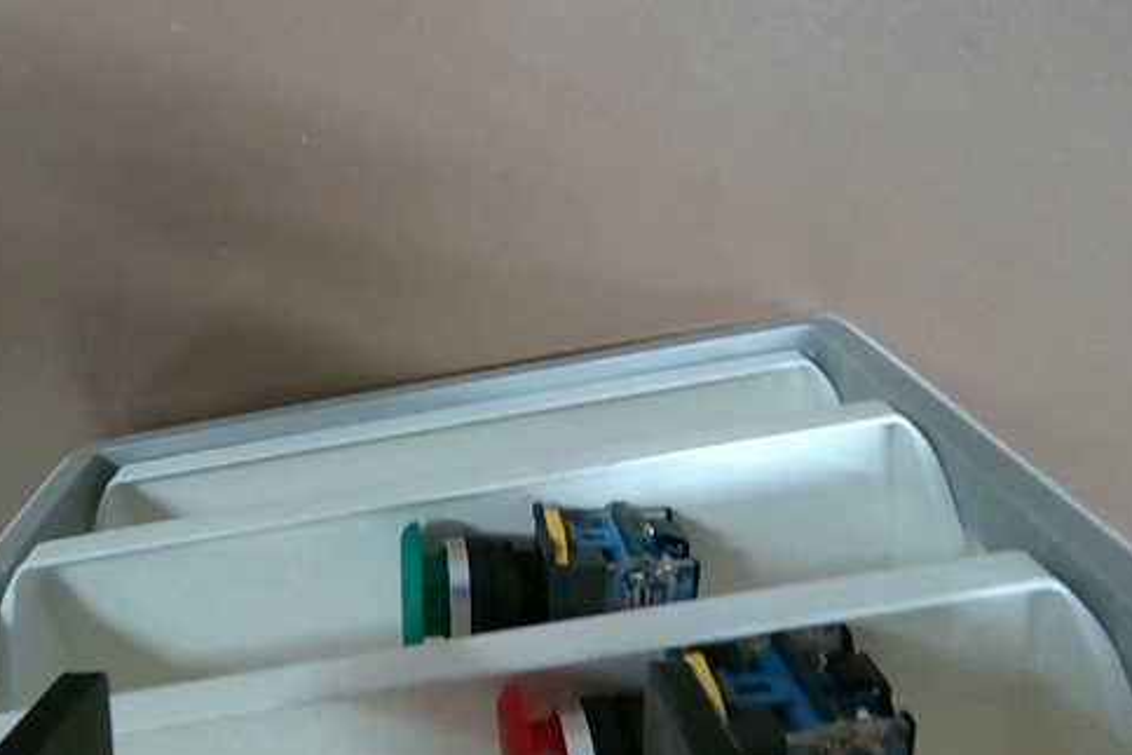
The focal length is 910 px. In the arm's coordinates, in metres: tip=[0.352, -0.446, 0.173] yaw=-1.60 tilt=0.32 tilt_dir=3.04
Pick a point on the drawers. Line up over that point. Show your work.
Drawers: at (247, 603)
Where the gripper would land: (421, 325)
Gap right in the picture ≈ -0.048 m
Gap up in the picture ≈ -0.046 m
Picture right, in the arm's axes = (cos(yaw), sin(yaw)) = (cos(-1.60), sin(-1.60)) = (-0.029, -1.000)
Picture up, in the arm's axes = (-sin(yaw), cos(yaw)) = (1.000, -0.029)
Move = gap right * picture right + gap up * picture up = -0.048 * (-0.029, -1.000) + (-0.046) * (1.000, -0.029) = (-0.045, 0.049) m
Target = tip + move = (0.352, -0.446) + (-0.045, 0.049) = (0.307, -0.397) m
Distance to move = sqrt((-0.045)^2 + 0.049^2) = 0.067 m
Lined up to begin with (within 0.02 m)? 0.067 >= 0.02, so no
